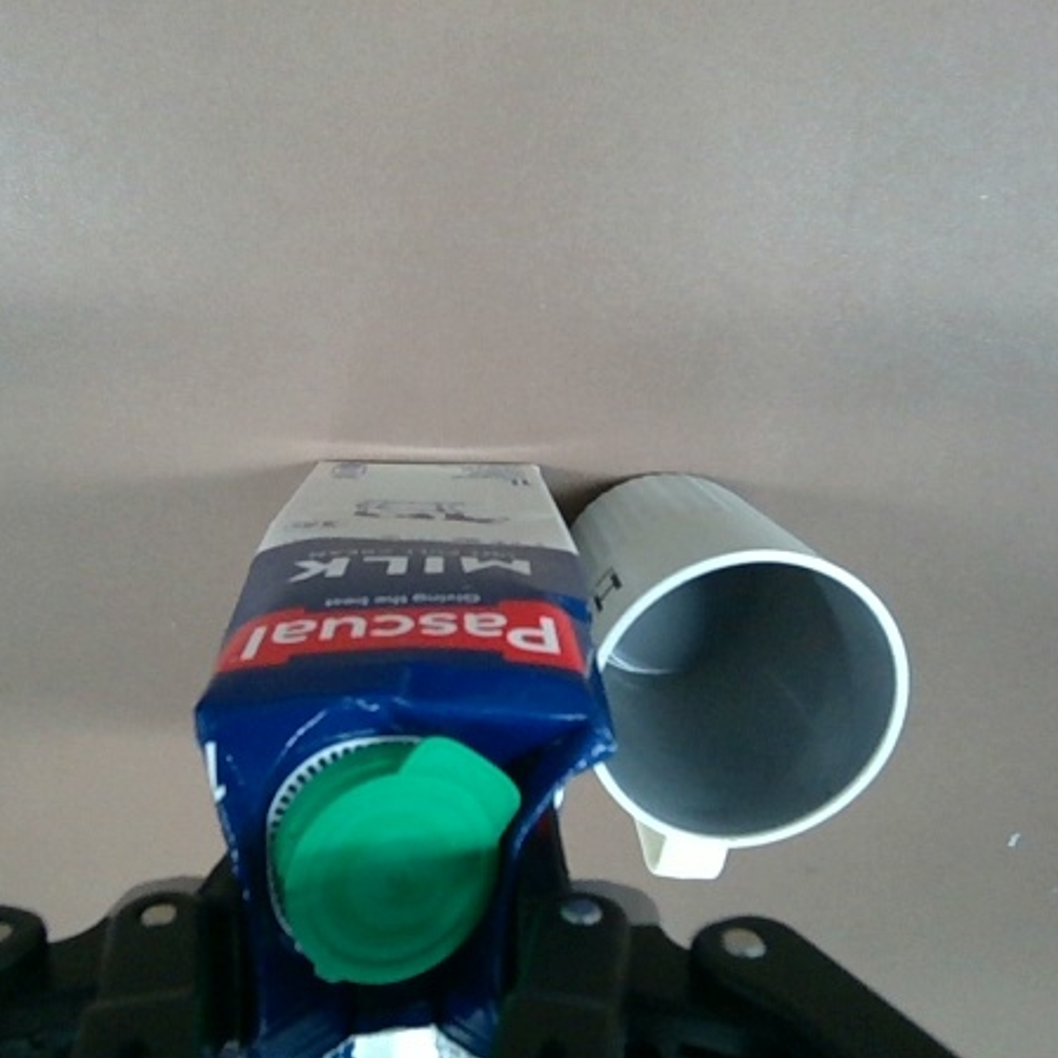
Suppose someone at the camera is told the green cap at [389, 840] is leftward of the cup. Were they told the truth?
(A) yes
(B) no
(A)
To slide the cup to the horizontal centre of the photo, which way should it move, right or left?
(A) left
(B) right
(A)
Suppose you list the objects from nearest to farthest relative to the camera. Is the cup listed earlier than the green cap at [389, 840]?
(A) yes
(B) no
(B)
